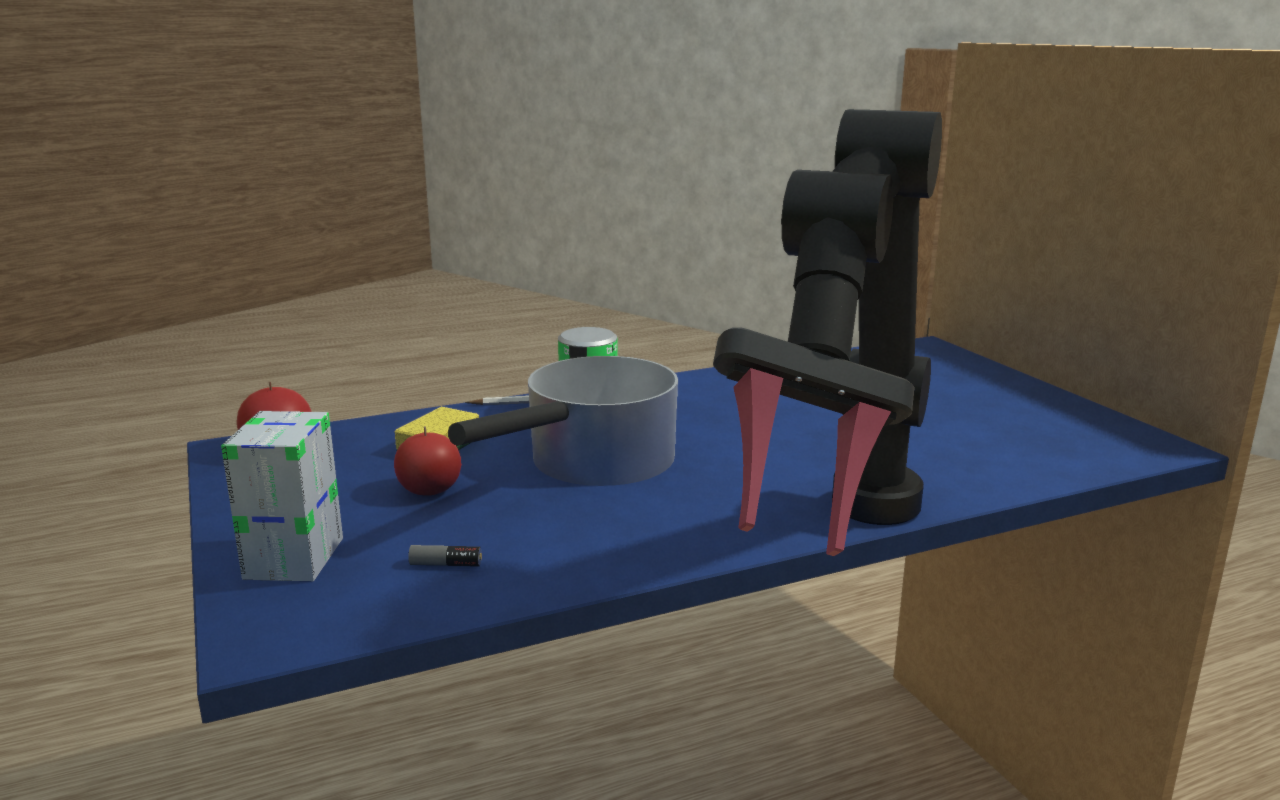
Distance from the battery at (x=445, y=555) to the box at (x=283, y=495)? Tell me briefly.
It's about 0.15 metres.
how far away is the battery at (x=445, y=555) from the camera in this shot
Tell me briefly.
Close to 0.94 metres.
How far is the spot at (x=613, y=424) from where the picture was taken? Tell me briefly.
That's 1.08 metres.
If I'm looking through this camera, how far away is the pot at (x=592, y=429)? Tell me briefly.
The depth is 1.09 metres.
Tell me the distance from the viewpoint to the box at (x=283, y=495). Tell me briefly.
Depth: 0.89 metres.
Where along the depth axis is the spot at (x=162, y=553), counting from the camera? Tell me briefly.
2.32 metres, roughly.
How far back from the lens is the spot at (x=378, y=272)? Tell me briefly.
It's about 4.76 metres away.
